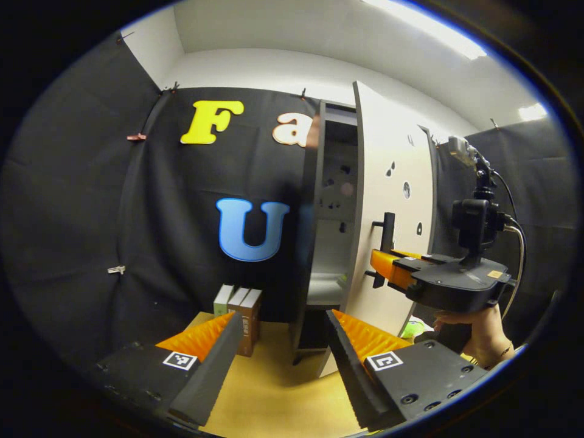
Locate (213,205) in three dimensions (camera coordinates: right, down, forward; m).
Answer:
(-0.361, -0.070, 0.846)

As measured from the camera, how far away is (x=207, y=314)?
2.567 ft

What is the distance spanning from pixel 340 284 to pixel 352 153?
641mm

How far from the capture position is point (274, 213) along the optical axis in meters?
0.917

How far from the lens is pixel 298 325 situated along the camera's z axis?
48.0 centimetres

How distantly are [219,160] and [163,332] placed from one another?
1.127 meters

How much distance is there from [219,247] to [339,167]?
682 millimetres

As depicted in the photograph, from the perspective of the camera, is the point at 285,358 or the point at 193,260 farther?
the point at 193,260

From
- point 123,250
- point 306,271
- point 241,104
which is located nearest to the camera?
point 306,271

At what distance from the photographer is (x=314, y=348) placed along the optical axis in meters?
0.482

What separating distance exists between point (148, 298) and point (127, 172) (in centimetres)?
75.0

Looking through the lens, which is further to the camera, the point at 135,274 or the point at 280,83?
the point at 280,83

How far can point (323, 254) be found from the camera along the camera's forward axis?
2.618ft

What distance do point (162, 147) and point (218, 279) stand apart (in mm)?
813

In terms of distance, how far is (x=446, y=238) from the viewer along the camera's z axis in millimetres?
839

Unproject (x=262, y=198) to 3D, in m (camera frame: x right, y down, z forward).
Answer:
(-0.139, -0.113, 0.907)

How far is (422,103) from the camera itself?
114.8 centimetres

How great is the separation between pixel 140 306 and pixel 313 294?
0.939m

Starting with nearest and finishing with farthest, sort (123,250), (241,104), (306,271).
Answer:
(306,271) → (123,250) → (241,104)

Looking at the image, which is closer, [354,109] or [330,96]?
[354,109]

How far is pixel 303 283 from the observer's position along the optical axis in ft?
1.578

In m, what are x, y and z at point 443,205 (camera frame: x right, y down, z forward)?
(0.817, -0.082, 0.810)

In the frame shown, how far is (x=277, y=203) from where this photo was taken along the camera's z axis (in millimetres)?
922
